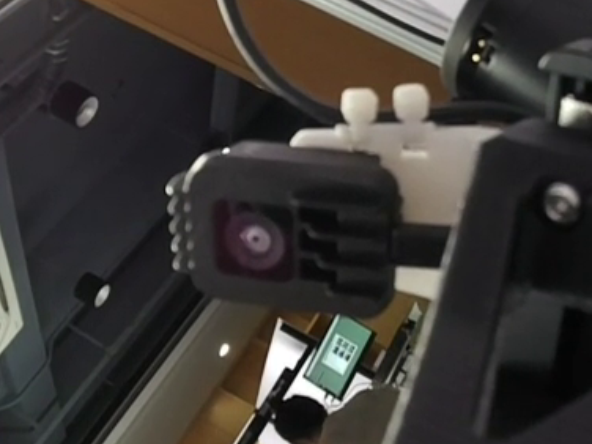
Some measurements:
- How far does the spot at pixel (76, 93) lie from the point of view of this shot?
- 3.7 m
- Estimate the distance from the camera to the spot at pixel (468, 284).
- 0.1 m
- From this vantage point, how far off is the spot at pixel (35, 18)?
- 3.5 m
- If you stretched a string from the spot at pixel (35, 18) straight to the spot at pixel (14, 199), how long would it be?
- 1.0 m
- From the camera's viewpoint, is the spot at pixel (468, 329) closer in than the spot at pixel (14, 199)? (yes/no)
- Yes
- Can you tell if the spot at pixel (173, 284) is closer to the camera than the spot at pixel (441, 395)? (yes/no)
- No
